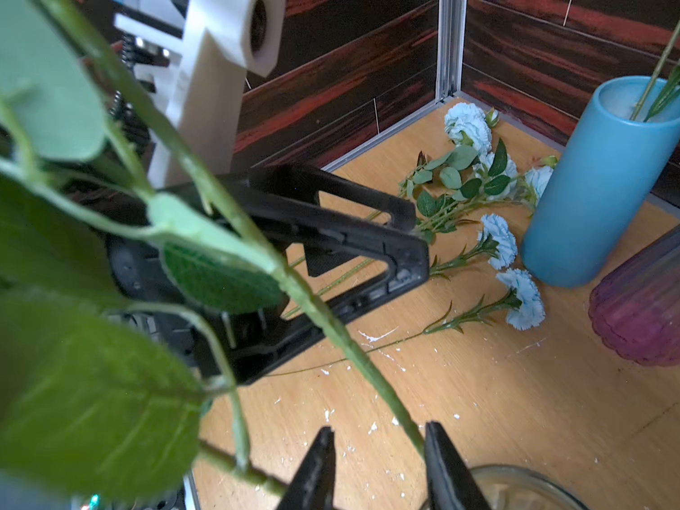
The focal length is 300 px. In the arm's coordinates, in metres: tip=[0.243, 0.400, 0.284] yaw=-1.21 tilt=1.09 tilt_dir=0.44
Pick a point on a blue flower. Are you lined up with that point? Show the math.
Blue flower: pixel (524, 318)
Going straight down, the gripper lands at: (410, 482)
Offset right in the image ≈ 0.146 m
Offset up in the image ≈ 0.152 m
Image right, in the arm's axes = (cos(yaw), sin(yaw)) = (cos(-1.21), sin(-1.21)) = (0.353, -0.936)
Image up, in the arm's axes = (-sin(yaw), cos(yaw)) = (0.936, 0.353)
Move = offset right · image right + offset up · image up = 0.146 · (0.353, -0.936) + 0.152 · (0.936, 0.353) = (0.194, -0.083) m
New position = tip + move = (0.243, 0.400) + (0.194, -0.083) = (0.437, 0.317) m
Distance to move = √(0.194² + (-0.083)²) = 0.211 m
Lined up (within 0.02 m)? 0.211 ≥ 0.02, so no
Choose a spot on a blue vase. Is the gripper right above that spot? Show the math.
Blue vase: pixel (617, 151)
Going straight down, the gripper lands at: (410, 482)
Offset right in the image ≈ 0.203 m
Offset up in the image ≈ 0.221 m
Image right, in the arm's axes = (cos(yaw), sin(yaw)) = (cos(-1.21), sin(-1.21)) = (0.353, -0.936)
Image up, in the arm's axes = (-sin(yaw), cos(yaw)) = (0.936, 0.353)
Move = offset right · image right + offset up · image up = 0.203 · (0.353, -0.936) + 0.221 · (0.936, 0.353) = (0.279, -0.112) m
New position = tip + move = (0.243, 0.400) + (0.279, -0.112) = (0.522, 0.288) m
Distance to move = √(0.279² + (-0.112)²) = 0.301 m
Lined up (within 0.02 m)? 0.301 ≥ 0.02, so no
